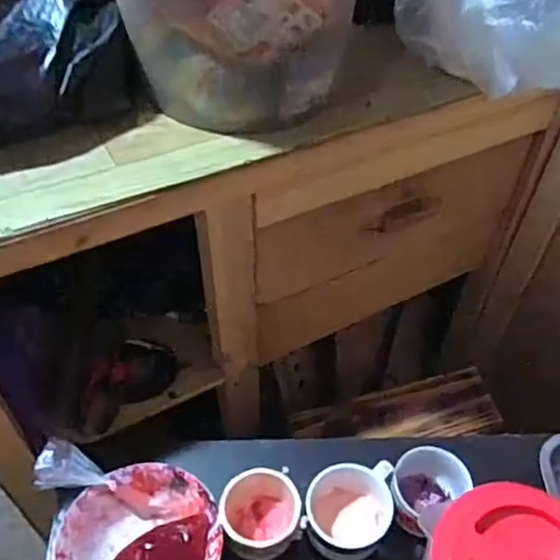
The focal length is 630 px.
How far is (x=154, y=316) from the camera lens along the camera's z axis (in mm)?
825

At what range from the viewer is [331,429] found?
86.5cm

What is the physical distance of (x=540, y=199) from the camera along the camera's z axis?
0.897 metres

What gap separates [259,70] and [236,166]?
0.087 m

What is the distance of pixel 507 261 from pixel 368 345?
26.4 centimetres

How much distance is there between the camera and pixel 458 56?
64.2 centimetres

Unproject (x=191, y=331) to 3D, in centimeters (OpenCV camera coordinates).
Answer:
(-11.5, 6.8, 83.5)

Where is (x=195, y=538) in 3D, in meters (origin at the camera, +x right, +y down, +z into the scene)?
(-0.083, 0.255, 0.610)

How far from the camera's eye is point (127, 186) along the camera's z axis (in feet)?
1.885

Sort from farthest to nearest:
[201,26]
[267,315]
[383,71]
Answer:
[267,315] → [383,71] → [201,26]

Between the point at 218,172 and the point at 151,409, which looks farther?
the point at 151,409

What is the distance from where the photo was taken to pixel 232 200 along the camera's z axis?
631mm

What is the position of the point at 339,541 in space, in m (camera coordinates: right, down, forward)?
(0.061, 0.272, 0.634)

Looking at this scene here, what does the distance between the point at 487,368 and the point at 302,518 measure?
568 mm

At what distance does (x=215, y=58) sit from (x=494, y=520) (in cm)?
44.3

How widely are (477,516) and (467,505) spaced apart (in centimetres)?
1.2

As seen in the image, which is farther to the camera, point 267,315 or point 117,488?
point 267,315

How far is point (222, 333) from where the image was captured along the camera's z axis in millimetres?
764

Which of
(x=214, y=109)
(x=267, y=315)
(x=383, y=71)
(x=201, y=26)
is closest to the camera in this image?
(x=201, y=26)

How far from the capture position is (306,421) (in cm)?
85.7

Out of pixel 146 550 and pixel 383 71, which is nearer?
pixel 146 550

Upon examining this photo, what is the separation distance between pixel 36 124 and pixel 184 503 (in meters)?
0.385

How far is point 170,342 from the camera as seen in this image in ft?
2.715
